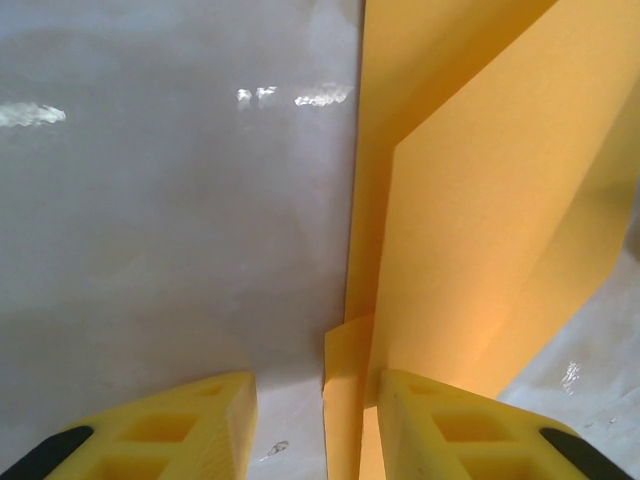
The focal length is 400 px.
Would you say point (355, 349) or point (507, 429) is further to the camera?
point (355, 349)

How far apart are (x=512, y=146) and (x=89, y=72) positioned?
88 millimetres

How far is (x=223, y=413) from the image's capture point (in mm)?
69

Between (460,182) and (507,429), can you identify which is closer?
(507,429)

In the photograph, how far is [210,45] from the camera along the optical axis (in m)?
0.064

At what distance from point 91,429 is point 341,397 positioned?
2.34 inches

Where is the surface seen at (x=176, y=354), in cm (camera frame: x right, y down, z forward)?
(-2.9, 2.3, 8.2)

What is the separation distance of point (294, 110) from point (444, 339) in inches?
2.82

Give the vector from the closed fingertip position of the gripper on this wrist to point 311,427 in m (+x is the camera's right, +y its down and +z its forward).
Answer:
(-0.001, 0.015, 0.010)

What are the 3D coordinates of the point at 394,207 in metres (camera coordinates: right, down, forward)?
(0.018, -0.008, 0.086)

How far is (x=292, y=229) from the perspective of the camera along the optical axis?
0.266 feet

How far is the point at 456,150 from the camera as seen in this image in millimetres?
87

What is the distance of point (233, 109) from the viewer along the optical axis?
6.9 centimetres

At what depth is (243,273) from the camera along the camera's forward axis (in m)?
0.081

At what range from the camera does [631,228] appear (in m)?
0.122

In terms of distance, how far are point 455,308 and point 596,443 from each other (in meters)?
0.129

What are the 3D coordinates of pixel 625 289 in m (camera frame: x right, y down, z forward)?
(0.107, 0.016, 0.134)

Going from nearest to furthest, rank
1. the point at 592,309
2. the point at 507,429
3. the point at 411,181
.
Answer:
the point at 507,429
the point at 411,181
the point at 592,309

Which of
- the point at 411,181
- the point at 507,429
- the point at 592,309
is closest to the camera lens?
the point at 507,429

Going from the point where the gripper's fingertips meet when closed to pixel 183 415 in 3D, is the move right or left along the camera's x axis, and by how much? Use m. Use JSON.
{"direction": "left", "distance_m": 0.024}

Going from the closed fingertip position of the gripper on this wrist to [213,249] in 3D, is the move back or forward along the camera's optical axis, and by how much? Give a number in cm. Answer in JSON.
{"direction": "back", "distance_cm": 1.7}

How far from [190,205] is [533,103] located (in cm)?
8.0

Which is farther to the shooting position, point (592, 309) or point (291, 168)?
point (592, 309)

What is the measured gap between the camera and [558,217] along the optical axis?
0.107 m

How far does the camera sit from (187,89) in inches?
2.56

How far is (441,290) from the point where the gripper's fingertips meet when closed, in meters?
0.039

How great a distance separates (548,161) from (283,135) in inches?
2.74
